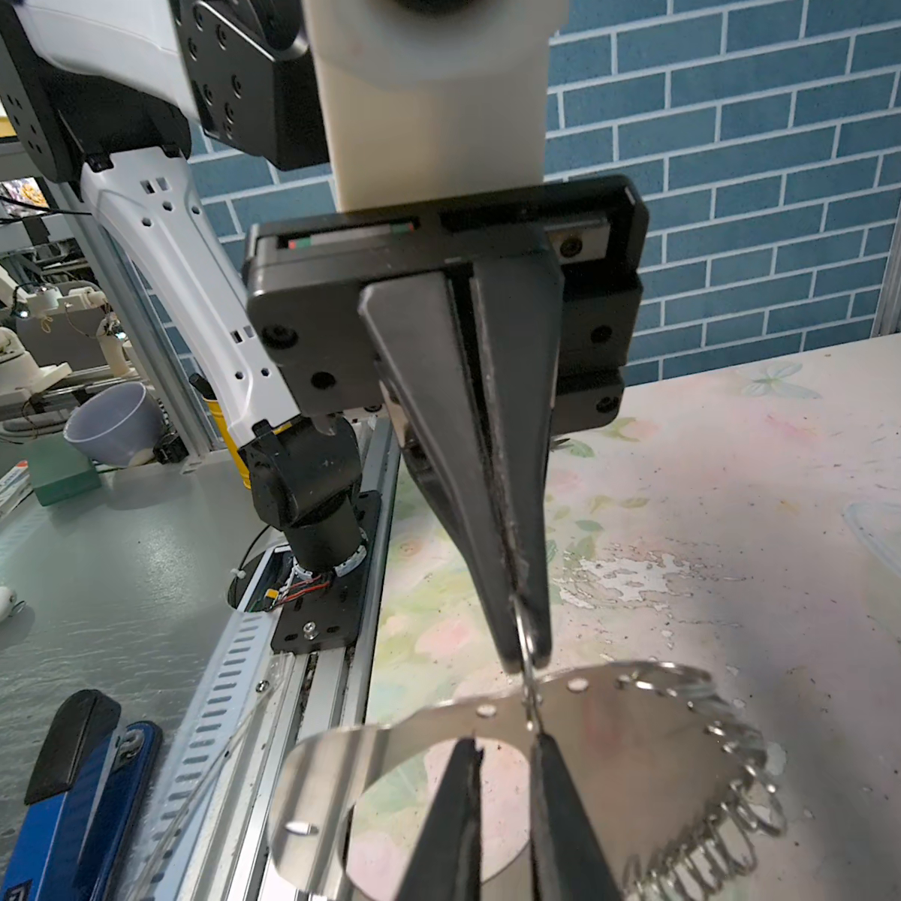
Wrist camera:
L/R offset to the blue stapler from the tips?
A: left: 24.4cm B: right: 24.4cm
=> A
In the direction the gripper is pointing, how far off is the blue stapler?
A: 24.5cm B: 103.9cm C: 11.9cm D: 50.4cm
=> C
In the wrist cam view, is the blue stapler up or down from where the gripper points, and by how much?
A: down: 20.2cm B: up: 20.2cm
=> A
